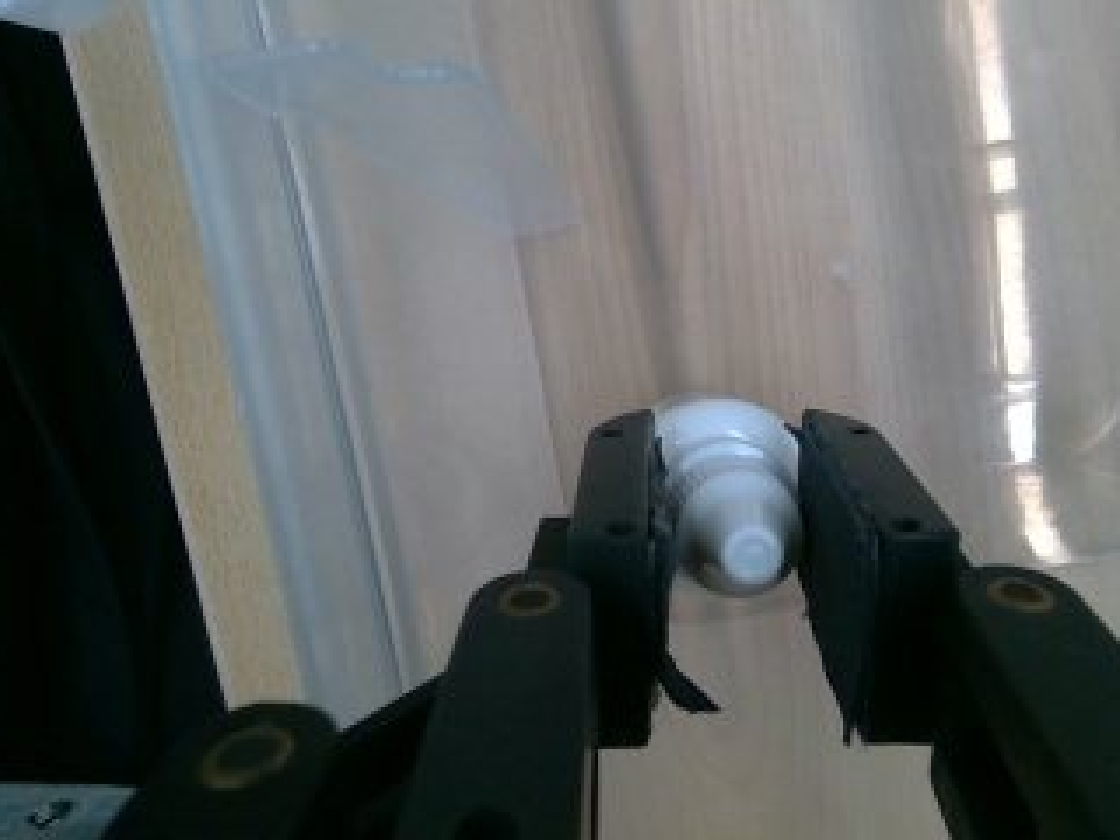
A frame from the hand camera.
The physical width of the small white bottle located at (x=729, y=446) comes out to 0.015 m.
